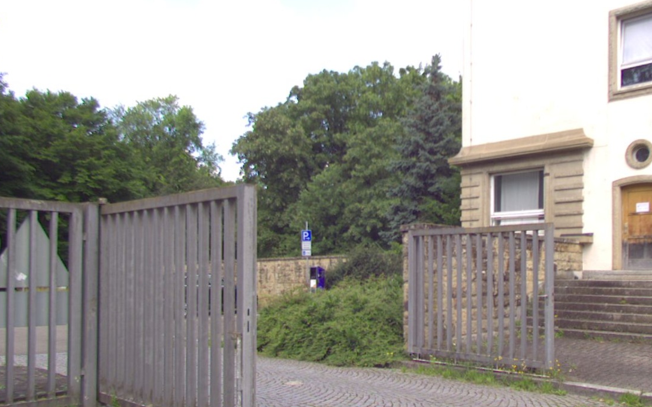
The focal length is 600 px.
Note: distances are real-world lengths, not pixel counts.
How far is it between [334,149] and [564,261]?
4318cm

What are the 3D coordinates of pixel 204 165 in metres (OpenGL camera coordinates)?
(-14.75, 4.41, -75.70)

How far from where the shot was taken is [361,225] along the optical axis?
38.1 m

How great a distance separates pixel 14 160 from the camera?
4965cm

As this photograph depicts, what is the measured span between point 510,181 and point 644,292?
6230mm

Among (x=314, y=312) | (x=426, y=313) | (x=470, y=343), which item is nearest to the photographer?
(x=470, y=343)

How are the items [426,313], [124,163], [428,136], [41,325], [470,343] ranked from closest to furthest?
[41,325]
[470,343]
[426,313]
[428,136]
[124,163]

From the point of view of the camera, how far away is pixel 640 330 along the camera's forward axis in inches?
424

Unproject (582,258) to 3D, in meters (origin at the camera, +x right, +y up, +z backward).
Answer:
(6.59, -1.36, -14.84)

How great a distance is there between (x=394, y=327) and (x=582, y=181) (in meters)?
7.21

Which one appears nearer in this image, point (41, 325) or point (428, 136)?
point (41, 325)

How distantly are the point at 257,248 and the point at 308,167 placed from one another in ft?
150

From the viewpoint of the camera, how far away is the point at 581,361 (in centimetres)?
927

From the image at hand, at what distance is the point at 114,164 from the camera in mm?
52884

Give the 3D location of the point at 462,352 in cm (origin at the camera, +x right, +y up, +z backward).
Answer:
(255, -270, -1083)

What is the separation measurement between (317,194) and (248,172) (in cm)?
1298

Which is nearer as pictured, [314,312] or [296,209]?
[314,312]

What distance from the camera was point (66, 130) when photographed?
172 ft

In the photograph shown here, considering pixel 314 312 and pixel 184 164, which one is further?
pixel 184 164

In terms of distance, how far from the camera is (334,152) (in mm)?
57432

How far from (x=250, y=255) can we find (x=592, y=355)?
7.43m

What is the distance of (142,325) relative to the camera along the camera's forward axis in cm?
593

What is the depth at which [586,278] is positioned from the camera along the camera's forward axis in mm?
14768
